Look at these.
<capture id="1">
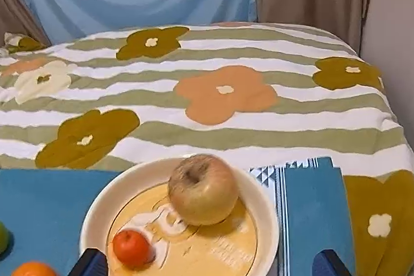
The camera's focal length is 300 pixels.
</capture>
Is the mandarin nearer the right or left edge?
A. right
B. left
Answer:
B.
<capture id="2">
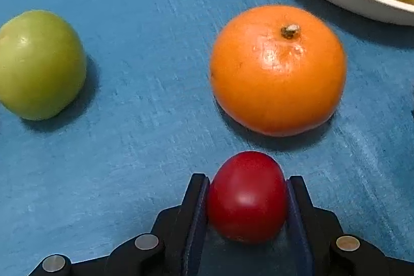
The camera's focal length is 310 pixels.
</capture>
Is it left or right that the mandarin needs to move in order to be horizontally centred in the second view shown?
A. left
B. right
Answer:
A.
